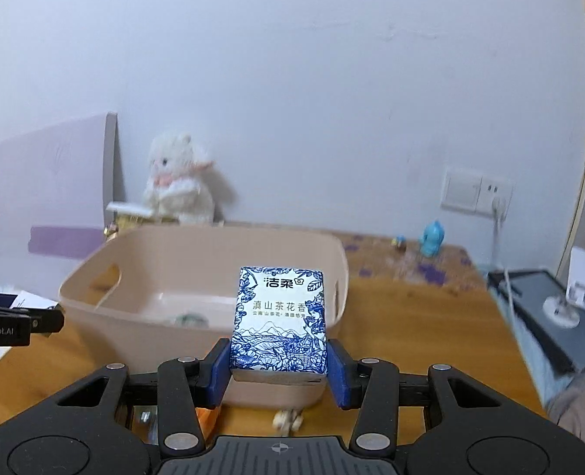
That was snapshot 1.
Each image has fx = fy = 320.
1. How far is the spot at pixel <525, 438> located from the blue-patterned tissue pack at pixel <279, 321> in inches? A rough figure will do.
4 inches
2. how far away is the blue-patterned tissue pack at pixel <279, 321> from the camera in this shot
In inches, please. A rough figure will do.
5 inches
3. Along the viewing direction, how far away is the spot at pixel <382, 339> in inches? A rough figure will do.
16 inches
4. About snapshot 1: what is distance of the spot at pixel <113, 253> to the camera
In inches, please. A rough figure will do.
15 inches
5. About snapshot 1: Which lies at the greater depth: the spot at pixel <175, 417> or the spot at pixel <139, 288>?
the spot at pixel <139, 288>
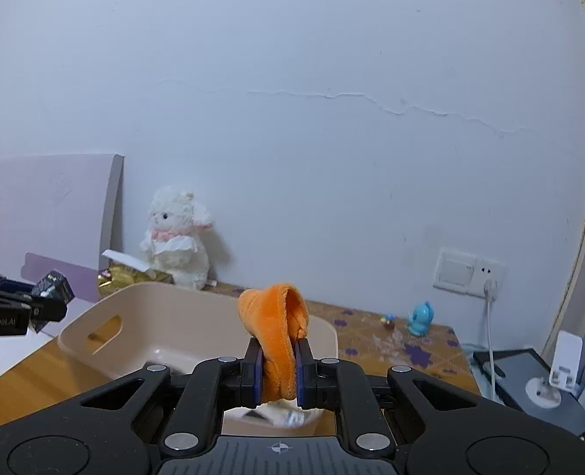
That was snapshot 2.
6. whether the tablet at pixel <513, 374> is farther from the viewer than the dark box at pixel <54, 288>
yes
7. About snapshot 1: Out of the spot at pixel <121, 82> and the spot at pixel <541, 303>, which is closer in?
the spot at pixel <541, 303>
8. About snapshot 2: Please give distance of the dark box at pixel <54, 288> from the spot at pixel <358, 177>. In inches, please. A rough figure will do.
23 inches
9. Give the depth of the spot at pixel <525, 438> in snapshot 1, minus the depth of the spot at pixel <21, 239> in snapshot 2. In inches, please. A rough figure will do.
-28 inches
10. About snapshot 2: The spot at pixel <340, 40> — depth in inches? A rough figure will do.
24 inches
